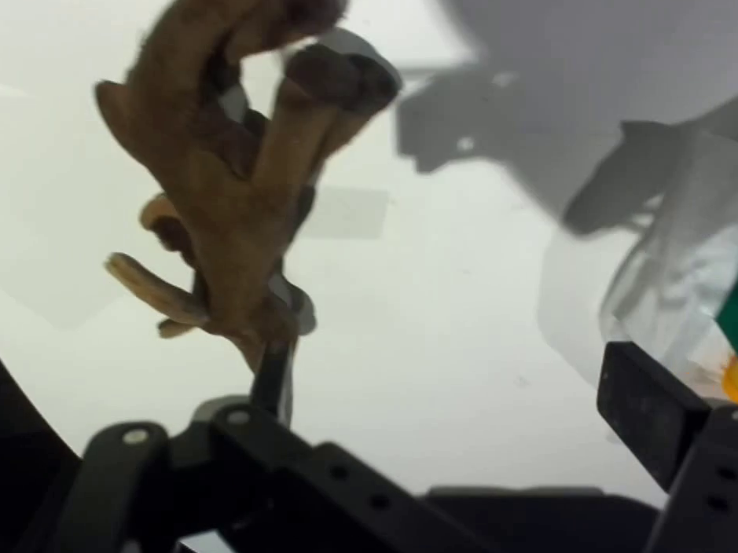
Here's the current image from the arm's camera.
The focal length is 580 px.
Question: Is pixel (x=200, y=435) in excess of 20 centimetres from the lens?
Answer: no

Question: What distance separates pixel (x=38, y=196) from the camera? (Unit: cm) Reply in plain English.
Answer: From the viewpoint of this photo, pixel (x=38, y=196) is 34.6 centimetres away.

Question: Give the depth of pixel (x=449, y=456) relative to the camera. (Unit: cm) Reply in plain English.
Answer: The camera sees pixel (x=449, y=456) at a depth of 47.4 centimetres.

